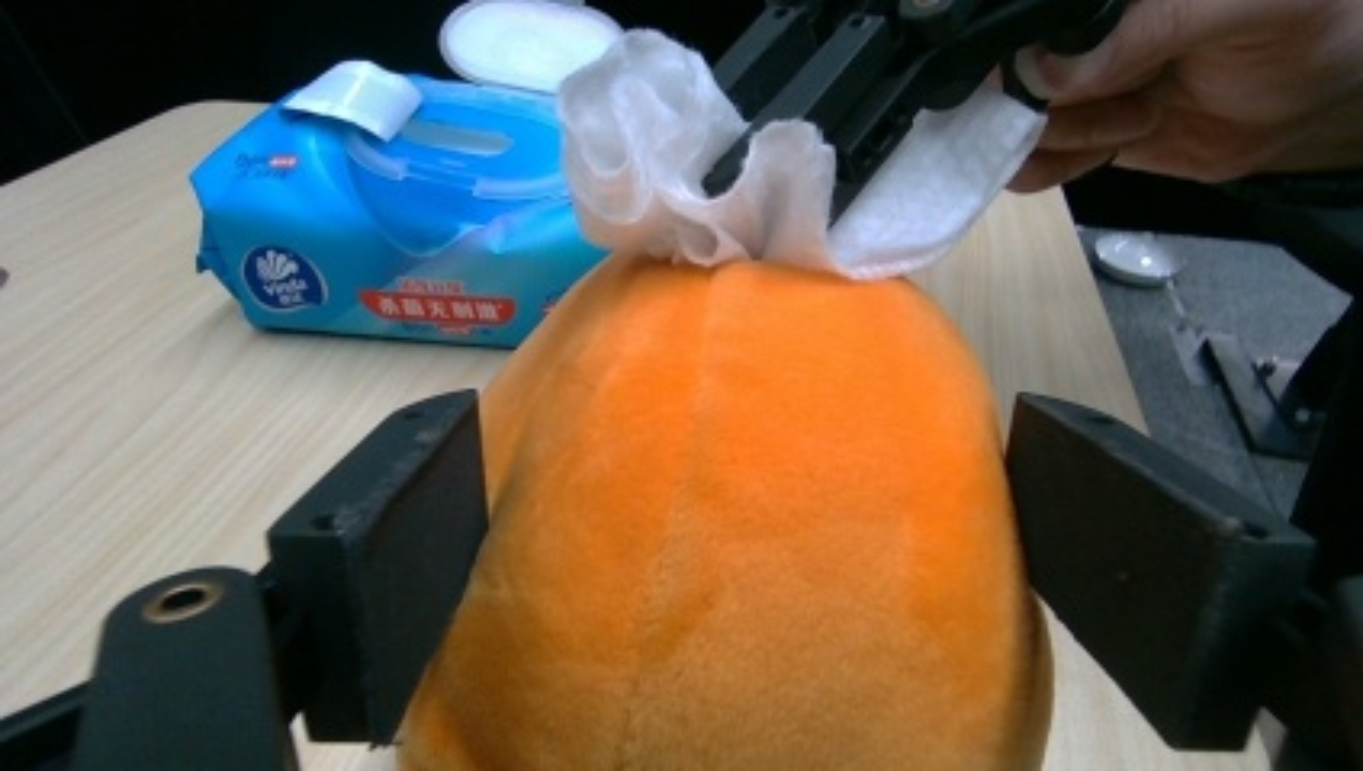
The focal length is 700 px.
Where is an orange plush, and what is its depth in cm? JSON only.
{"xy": [750, 605], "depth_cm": 7.4}
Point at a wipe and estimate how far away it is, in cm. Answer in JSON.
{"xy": [650, 117], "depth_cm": 10.2}
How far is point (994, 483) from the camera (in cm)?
9.1
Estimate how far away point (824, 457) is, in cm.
8.1
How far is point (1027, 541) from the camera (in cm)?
9.1
